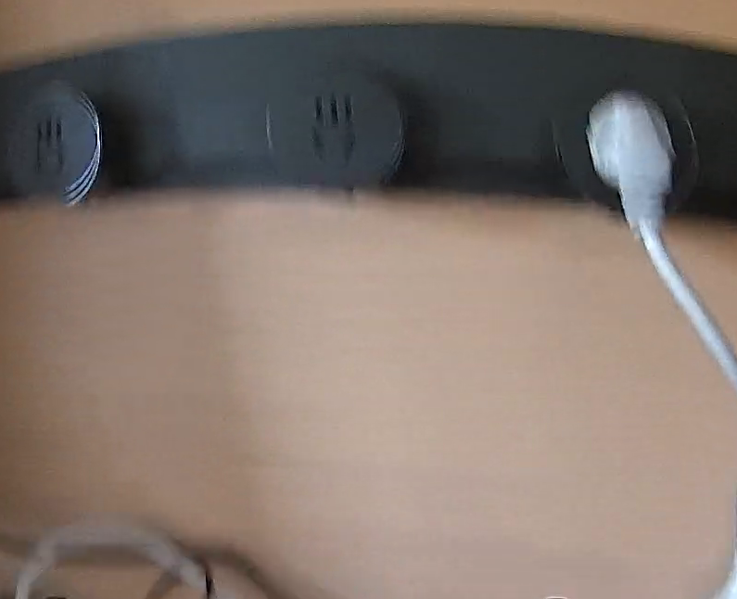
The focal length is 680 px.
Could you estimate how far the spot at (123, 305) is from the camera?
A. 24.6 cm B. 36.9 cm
B
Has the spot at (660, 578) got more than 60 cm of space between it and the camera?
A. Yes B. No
B
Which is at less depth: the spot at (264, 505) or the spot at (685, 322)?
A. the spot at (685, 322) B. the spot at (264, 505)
A
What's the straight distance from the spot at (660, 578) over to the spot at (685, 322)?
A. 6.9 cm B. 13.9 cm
B
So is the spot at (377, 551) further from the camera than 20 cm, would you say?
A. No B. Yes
B
